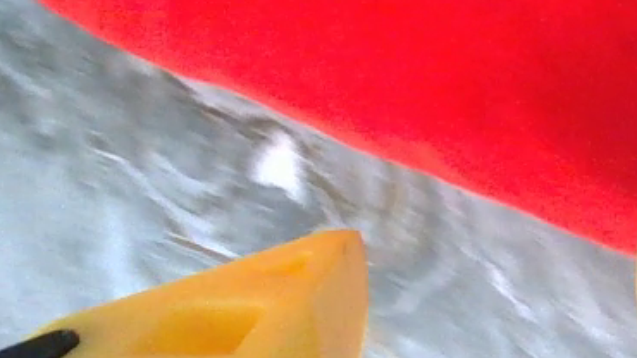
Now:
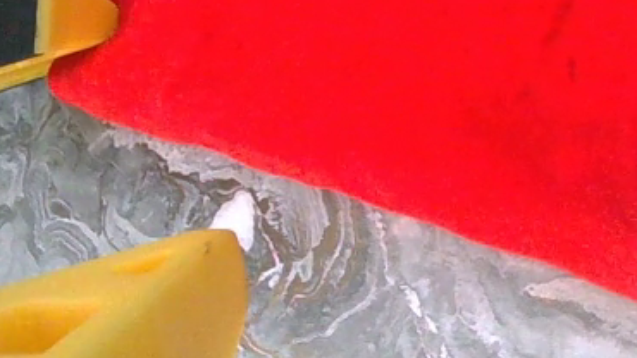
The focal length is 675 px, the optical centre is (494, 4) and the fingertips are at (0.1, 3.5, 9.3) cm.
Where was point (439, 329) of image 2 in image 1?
[535, 317]
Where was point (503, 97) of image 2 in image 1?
[597, 44]
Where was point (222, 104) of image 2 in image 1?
[237, 41]
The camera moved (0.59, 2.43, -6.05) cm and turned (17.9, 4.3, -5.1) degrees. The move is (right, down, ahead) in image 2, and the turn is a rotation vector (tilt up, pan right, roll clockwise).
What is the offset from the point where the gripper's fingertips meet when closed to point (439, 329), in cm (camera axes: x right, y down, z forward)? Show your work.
Same point in image 1: (535, 317)
Lens distortion: small
Corrected for the turn = (535, 317) rotated by (-17.9, -4.3, 5.1) degrees = (442, 629)
Shift in y = 629 - 329 = 300 px
Pixels from centre = 629 - 4 = 625 px
Depth = (focal length · move down - pixels from centre · move ahead) / shift = (675 · 2.43 - 625 · (-6.05)) / 300 = (1640.25 - (-3781.25)) / 300 = 5421.5 / 300 = 18.1 cm
Right of the camera = (x - centre x) · depth / focal length = (439 - 494) · 18.1 / 675 = -1.5 cm
Down from the camera = (y - centre y) · depth / focal length = (329 - 4) · 18.1 / 675 = 8.7 cm
Offset = (right, down, depth) - fingertips = (-1.5, 8.7, 18.1) - (0.1, 3.5, 9.3) = (-1.6, 5.2, 8.8) cm
Between the fingers? no
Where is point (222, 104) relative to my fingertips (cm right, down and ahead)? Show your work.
Same point in image 1: (237, 41)
Lens distortion: small
Corrected for the turn = (237, 41) rotated by (-17.9, -4.3, 5.1) degrees = (145, 240)
Shift in y = 240 - 104 = 136 px
Pixels from centre = 240 - 4 = 236 px
Depth = (focal length · move down - pixels from centre · move ahead) / shift = (675 · 2.43 - 236 · (-6.05)) / 136 = (1640.25 - (-1427.8)) / 136 = 3068.05 / 136 = 22.6 cm
Right of the camera = (x - centre x) · depth / focal length = (222 - 494) · 22.6 / 675 = -9.1 cm
Down from the camera = (y - centre y) · depth / focal length = (104 - 4) · 22.6 / 675 = 3.3 cm
Offset = (right, down, depth) - fingertips = (-9.1, 3.3, 22.6) - (0.1, 3.5, 9.3) = (-9.2, -0.2, 13.3) cm
Between the fingers? no
